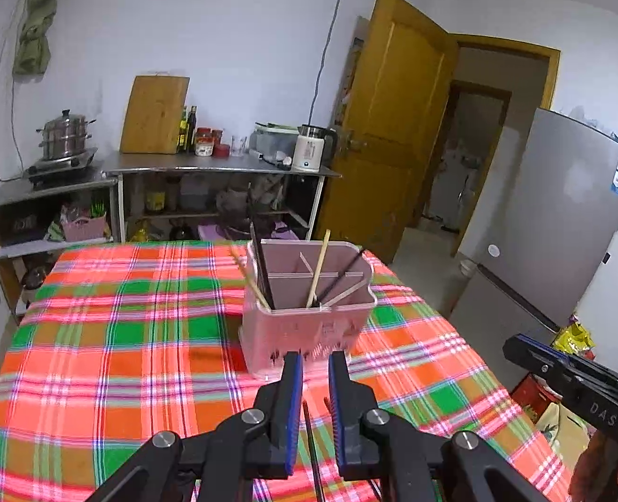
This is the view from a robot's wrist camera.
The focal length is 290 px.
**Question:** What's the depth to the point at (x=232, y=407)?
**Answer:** about 11.1 in

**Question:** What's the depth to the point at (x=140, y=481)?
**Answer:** about 1.7 in

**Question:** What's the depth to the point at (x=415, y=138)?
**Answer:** about 72.3 in

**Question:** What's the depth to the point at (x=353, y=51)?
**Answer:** about 64.7 in

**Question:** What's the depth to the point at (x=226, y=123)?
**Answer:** about 61.0 in

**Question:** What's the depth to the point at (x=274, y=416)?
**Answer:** about 3.0 in

